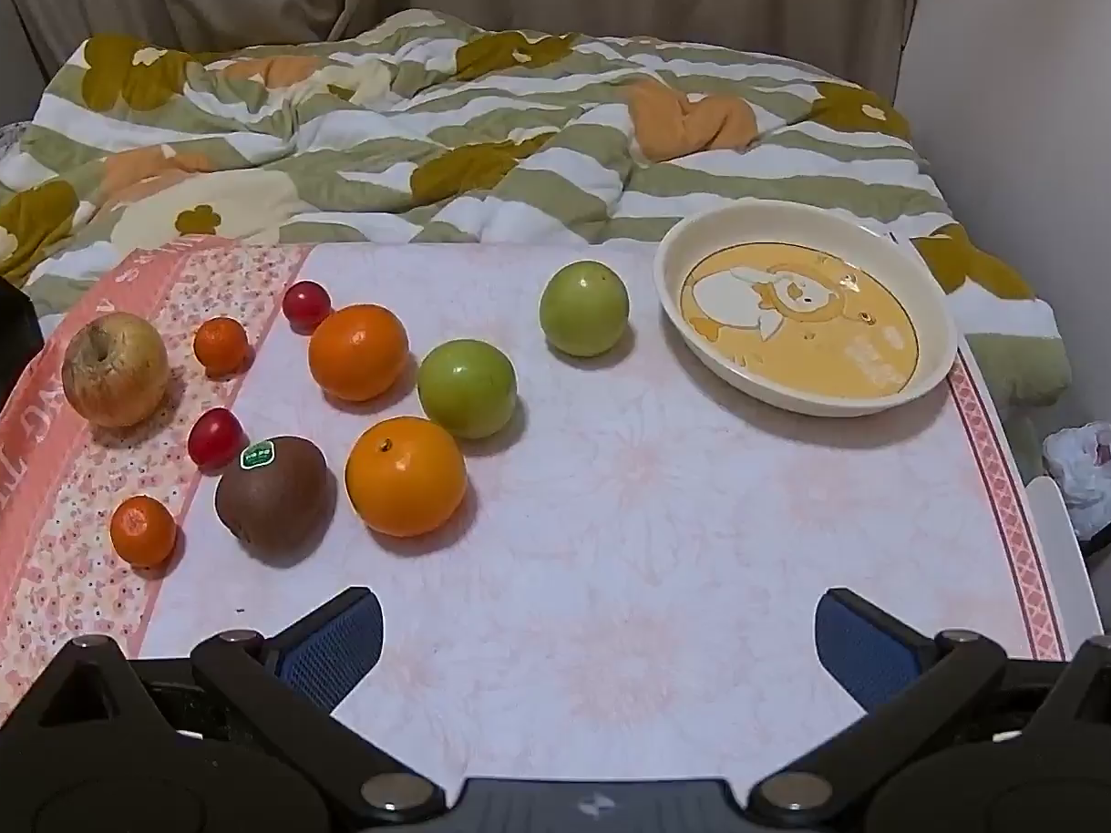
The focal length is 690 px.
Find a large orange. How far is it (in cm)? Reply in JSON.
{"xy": [404, 467], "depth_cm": 29.8}
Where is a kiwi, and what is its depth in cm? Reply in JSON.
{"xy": [272, 499], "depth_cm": 29.5}
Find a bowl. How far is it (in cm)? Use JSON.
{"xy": [835, 310], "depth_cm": 43.5}
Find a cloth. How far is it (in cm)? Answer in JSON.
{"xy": [673, 125], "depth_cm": 92.9}
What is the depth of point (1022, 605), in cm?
29.6
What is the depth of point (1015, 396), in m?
0.590
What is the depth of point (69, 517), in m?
0.316
